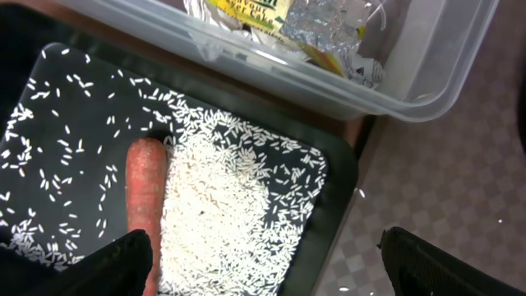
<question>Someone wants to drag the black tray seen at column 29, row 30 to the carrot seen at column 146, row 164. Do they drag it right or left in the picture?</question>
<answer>right</answer>
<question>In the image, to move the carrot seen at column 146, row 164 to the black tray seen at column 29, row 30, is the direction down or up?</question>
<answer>up</answer>
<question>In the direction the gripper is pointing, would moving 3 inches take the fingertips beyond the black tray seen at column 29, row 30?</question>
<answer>No</answer>
